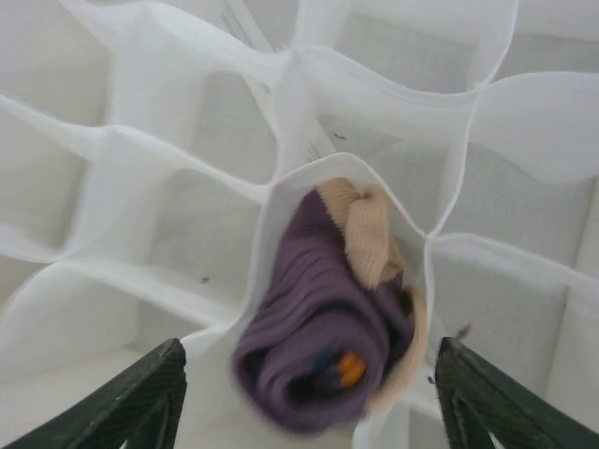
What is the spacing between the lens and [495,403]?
0.07 metres

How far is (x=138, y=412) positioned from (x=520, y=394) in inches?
2.79

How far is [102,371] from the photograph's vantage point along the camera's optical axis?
0.18m

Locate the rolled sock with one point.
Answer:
(323,346)

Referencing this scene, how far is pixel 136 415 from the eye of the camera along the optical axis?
0.07 metres

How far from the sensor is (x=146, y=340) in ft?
0.71

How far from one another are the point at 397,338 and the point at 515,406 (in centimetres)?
6.3

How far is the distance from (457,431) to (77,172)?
240 mm

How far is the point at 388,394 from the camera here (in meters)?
0.12

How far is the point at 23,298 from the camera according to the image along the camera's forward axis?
0.15 m

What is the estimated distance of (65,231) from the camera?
0.22 meters

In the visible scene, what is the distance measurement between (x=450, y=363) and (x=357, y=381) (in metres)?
0.04

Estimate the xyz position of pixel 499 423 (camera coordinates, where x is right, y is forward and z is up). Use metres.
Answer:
(0.035, 0.065, -0.035)

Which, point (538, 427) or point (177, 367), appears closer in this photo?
point (538, 427)

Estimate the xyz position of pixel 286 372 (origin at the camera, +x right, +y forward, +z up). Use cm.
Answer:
(-0.5, 11.4, -4.6)

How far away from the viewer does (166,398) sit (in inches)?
3.25
